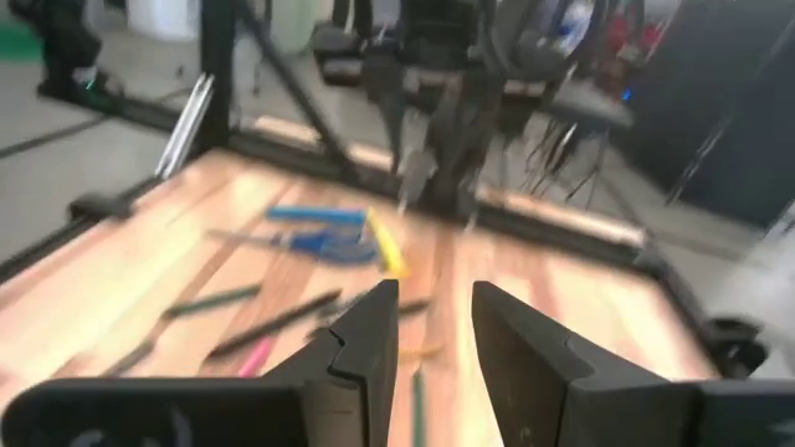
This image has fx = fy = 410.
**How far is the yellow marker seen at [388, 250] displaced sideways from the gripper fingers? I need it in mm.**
25 to the left

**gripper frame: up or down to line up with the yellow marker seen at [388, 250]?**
down

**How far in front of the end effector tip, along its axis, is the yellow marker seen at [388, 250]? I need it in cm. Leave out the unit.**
37.3

